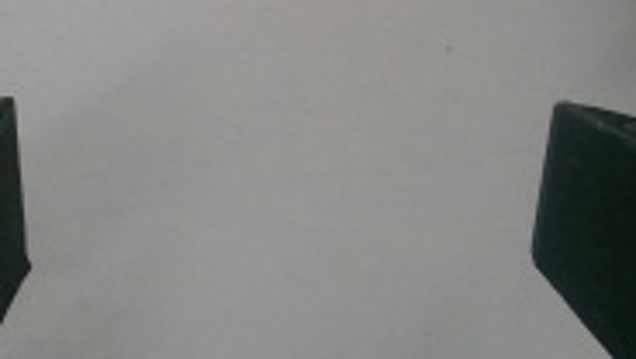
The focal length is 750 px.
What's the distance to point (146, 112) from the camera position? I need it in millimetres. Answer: 191
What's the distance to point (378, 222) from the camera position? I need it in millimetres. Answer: 211
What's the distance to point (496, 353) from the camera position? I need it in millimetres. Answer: 212
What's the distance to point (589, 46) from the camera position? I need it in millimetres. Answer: 287
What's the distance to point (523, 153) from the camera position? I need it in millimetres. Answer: 249
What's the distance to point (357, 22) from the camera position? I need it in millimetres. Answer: 239
